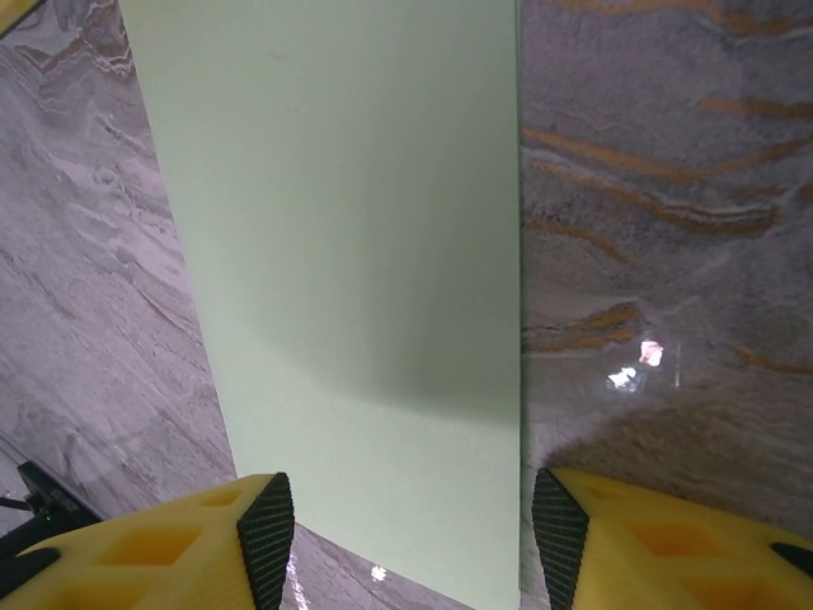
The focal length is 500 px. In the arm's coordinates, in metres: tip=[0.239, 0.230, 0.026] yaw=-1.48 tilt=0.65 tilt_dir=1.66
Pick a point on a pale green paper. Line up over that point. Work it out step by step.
Pale green paper: pixel (334, 134)
Spot straight below the gripper: (457, 448)
Gap right in the image ≈ -0.026 m
Gap up in the image ≈ 0.062 m
Image right, in the arm's axes = (cos(yaw), sin(yaw)) = (cos(-1.48), sin(-1.48)) = (0.091, -0.996)
Image up, in the arm's axes = (-sin(yaw), cos(yaw)) = (0.996, 0.091)
Move = gap right × image right + gap up × image up = -0.026 × (0.091, -0.996) + 0.062 × (0.996, 0.091) = (0.059, 0.032) m
Goal = tip + move = (0.239, 0.230) + (0.059, 0.032) = (0.298, 0.262) m
Distance to move = √(0.059² + 0.032²) = 0.067 m
Already lined up (within 0.02 m)? 0.067 ≥ 0.02, so no
